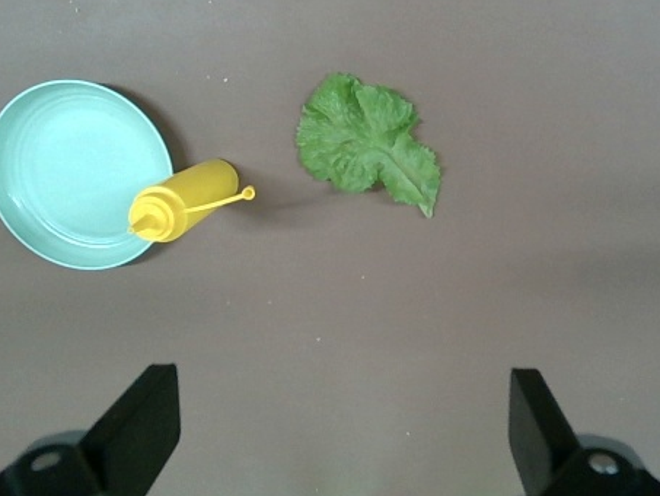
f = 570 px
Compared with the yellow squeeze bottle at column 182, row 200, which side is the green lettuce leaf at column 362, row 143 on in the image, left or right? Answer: right
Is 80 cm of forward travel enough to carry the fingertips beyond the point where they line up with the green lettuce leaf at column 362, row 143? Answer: yes
